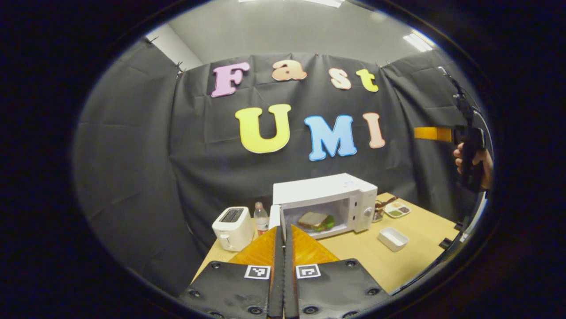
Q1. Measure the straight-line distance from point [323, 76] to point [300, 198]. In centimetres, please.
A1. 101.8 cm

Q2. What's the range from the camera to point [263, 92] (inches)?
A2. 33.7 in

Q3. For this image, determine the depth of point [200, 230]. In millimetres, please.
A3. 780 mm

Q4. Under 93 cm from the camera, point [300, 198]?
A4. yes

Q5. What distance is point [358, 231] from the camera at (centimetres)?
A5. 53.8 cm

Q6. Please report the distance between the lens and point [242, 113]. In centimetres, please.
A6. 82.9 cm

